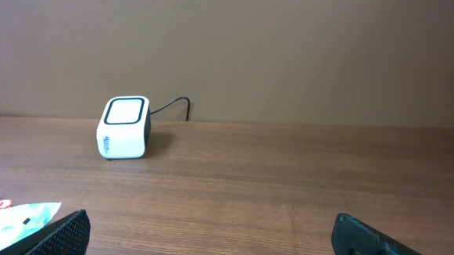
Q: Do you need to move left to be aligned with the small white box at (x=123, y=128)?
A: yep
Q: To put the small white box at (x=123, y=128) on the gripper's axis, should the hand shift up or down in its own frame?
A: down
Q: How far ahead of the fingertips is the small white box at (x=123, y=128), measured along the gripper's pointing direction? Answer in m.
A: 0.357 m
